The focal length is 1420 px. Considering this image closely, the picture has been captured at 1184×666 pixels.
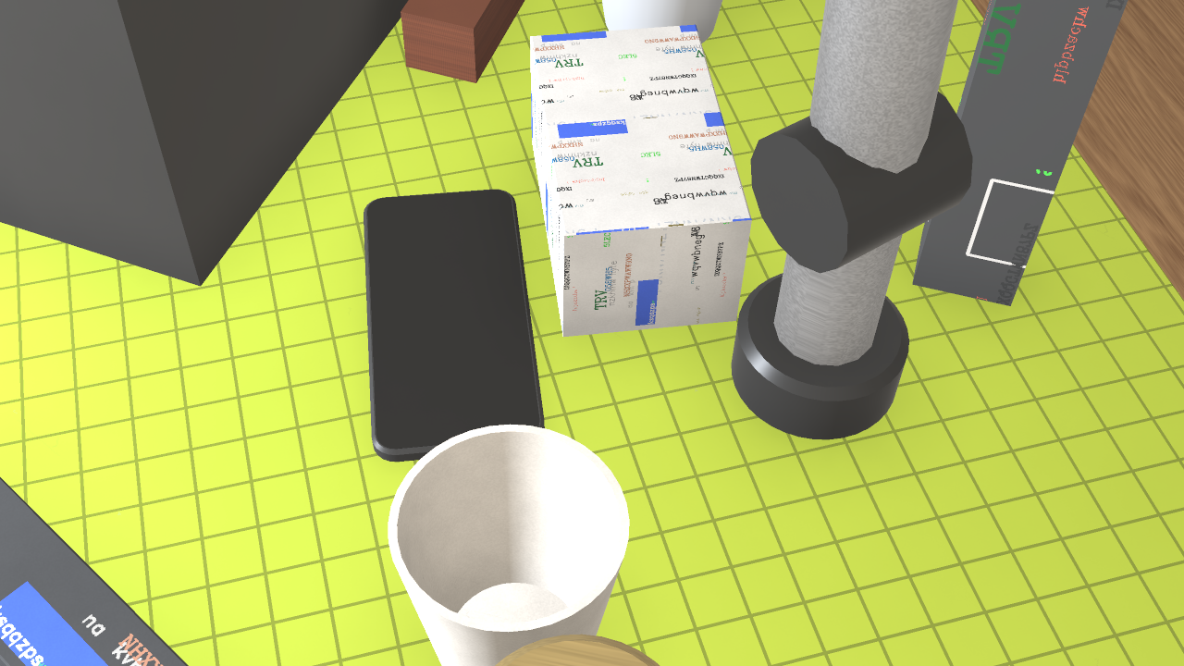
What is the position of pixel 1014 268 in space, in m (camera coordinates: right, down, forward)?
(0.187, -0.028, 0.629)

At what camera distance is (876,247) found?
0.52 meters

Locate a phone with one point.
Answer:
[447,320]

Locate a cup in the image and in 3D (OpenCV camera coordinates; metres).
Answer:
[507, 540], at (-0.032, 0.078, 0.531)

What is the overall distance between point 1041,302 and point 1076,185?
8.3 cm

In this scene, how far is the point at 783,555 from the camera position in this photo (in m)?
0.56

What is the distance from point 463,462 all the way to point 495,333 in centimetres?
13.4

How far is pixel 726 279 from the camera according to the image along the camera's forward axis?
616 mm

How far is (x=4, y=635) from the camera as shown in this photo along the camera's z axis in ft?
1.64

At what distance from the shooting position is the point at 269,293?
2.114 feet

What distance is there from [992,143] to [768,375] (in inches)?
5.19

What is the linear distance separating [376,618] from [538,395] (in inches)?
4.64

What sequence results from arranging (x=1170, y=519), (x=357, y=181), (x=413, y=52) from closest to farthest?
1. (x=1170, y=519)
2. (x=357, y=181)
3. (x=413, y=52)

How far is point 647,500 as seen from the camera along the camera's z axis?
57.8 centimetres

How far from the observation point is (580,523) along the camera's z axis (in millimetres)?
508

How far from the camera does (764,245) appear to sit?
66.9cm

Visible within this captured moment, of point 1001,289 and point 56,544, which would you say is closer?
point 56,544

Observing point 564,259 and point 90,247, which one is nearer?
point 564,259

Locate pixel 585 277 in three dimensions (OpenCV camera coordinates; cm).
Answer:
(-0.3, -2.4, 60.2)
